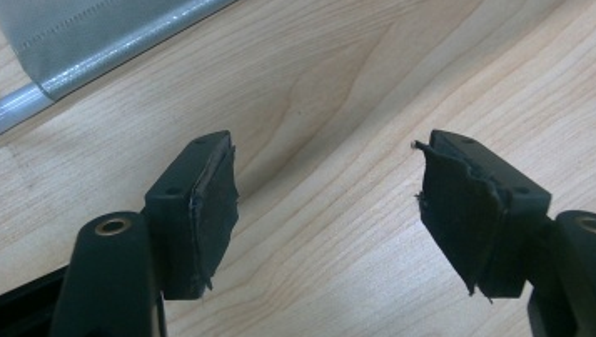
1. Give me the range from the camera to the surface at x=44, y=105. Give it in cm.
It's 16 cm away.
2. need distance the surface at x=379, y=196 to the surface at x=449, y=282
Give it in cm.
Roughly 5 cm in a straight line.
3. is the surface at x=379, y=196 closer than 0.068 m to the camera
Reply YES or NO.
NO
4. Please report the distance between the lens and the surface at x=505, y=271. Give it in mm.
It's 80 mm away.
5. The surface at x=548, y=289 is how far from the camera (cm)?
It's about 7 cm away.
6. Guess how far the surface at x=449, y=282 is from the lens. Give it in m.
Depth: 0.16 m.
